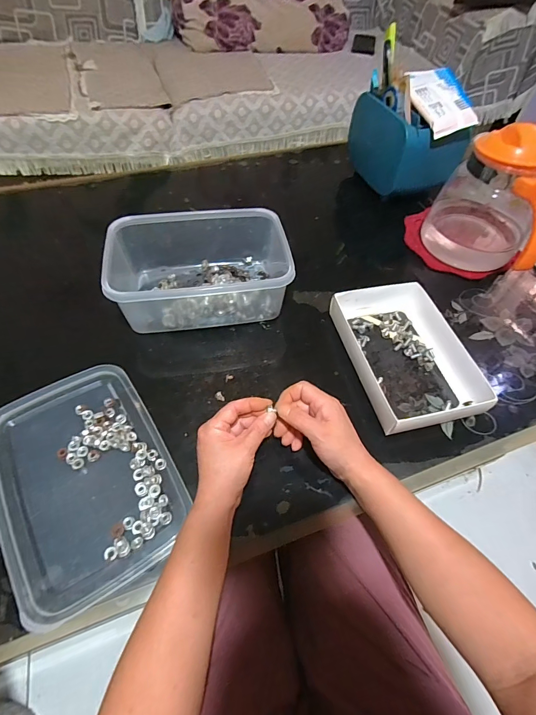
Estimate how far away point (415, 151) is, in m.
0.636
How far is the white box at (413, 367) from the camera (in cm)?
49.1
